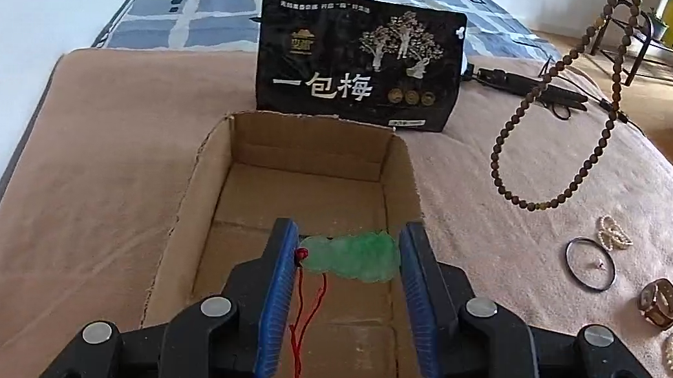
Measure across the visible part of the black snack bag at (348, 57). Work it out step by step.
Real span ~ 23.2 cm
Endpoints: (259, 45), (460, 72)
Apparent span = sqrt((460 - 259)**2 + (72 - 45)**2) = 203 px
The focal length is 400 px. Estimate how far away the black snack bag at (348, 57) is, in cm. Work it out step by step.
Distance = focal length * real span / apparent span = 400 * 23.2 / 203 = 45.7 cm
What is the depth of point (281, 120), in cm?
36.8
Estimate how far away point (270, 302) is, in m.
0.080
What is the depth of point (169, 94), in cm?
46.7
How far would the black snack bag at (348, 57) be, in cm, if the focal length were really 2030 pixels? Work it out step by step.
Distance = focal length * real span / apparent span = 2030 * 23.2 / 203 = 232.0 cm
